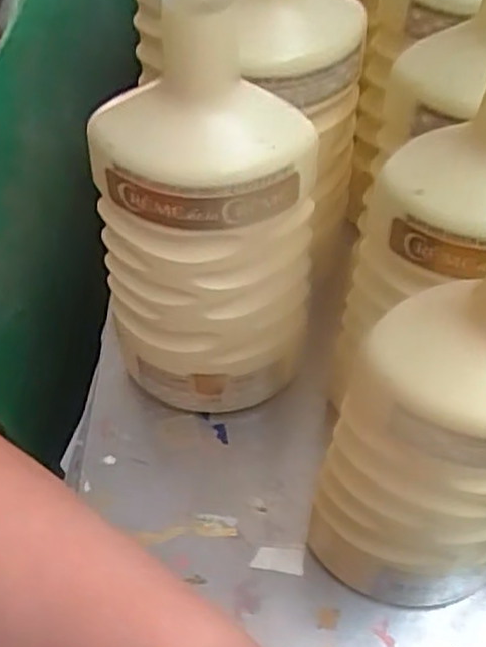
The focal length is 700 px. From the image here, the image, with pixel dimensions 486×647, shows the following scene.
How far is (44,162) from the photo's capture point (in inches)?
25.95

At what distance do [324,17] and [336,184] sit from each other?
0.10m

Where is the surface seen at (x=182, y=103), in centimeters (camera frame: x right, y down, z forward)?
(-2.3, -8.4, 30.3)

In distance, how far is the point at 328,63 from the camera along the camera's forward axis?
0.36 meters

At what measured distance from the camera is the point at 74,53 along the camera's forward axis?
743mm

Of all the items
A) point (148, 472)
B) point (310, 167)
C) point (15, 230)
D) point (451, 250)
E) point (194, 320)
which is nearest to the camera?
point (451, 250)

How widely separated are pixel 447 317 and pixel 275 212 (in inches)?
4.44

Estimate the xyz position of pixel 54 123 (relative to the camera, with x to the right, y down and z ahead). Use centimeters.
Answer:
(-16.6, -17.1, 68.3)

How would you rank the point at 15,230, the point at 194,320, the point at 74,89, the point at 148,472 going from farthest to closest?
the point at 74,89 → the point at 15,230 → the point at 148,472 → the point at 194,320

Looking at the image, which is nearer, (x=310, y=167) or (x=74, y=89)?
(x=310, y=167)

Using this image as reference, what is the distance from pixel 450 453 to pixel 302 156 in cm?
14.7

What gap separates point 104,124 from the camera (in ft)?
1.03

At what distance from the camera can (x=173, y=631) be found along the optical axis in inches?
8.10

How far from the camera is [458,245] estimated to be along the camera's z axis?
29.4 centimetres

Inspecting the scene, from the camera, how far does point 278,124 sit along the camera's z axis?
1.030ft

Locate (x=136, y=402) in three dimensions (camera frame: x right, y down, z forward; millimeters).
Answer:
(-65, 51, 438)

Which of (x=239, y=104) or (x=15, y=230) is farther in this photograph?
(x=15, y=230)

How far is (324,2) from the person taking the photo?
0.36 metres

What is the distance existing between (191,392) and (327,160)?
0.492 feet

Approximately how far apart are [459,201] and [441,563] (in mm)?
156

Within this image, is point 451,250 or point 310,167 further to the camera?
point 310,167

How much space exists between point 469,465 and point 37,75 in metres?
0.57

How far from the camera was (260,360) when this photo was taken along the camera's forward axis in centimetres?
39.8
